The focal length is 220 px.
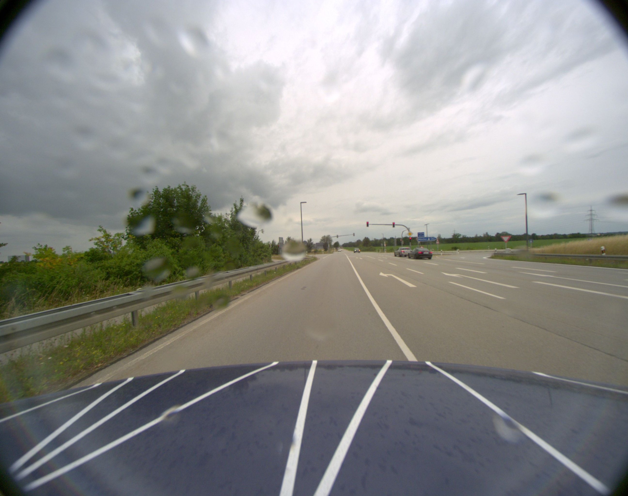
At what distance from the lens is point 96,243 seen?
30.0 feet

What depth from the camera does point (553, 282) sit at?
9232mm

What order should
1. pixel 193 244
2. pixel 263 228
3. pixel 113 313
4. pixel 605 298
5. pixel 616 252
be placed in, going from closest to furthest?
1. pixel 113 313
2. pixel 605 298
3. pixel 193 244
4. pixel 616 252
5. pixel 263 228

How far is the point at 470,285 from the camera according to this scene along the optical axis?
9002 mm

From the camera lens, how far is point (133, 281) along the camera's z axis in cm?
944

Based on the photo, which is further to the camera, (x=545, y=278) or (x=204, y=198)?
(x=204, y=198)

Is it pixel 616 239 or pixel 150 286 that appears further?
pixel 616 239

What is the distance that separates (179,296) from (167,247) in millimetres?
9529

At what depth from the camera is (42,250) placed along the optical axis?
8260 mm

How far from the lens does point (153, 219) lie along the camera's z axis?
12.5 metres

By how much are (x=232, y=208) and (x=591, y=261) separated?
1120 inches

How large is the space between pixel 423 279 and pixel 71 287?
13.3 metres

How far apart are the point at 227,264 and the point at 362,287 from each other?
10478mm

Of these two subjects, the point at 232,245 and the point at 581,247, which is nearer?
the point at 232,245

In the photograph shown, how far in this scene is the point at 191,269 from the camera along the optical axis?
1221cm

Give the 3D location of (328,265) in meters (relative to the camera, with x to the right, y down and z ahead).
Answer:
(1.26, 1.39, 20.93)

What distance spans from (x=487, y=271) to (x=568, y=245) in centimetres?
2079

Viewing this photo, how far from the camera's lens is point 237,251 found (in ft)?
56.1

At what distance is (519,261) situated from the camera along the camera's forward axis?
21.7m

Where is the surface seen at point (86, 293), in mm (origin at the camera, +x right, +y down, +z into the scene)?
(-7543, 1416, 7265)

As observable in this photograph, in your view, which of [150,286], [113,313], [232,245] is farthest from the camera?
[232,245]

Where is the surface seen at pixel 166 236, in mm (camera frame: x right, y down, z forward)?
(-9385, -905, 13903)

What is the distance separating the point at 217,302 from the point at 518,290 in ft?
32.7
